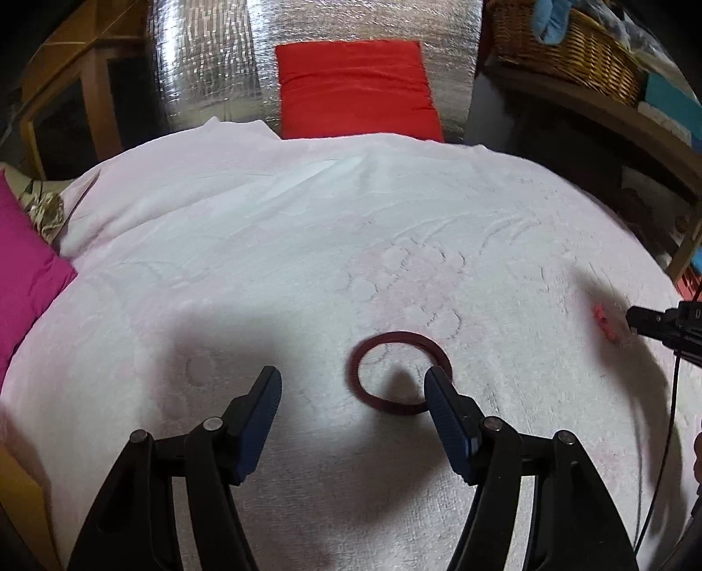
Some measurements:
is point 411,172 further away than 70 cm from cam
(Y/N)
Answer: N
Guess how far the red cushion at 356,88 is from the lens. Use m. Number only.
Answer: 0.499
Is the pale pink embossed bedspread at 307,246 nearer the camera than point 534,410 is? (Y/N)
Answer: N
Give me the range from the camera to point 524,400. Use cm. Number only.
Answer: 12.3
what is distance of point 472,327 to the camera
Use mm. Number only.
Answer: 157
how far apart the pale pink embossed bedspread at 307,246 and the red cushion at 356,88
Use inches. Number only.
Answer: 21.7
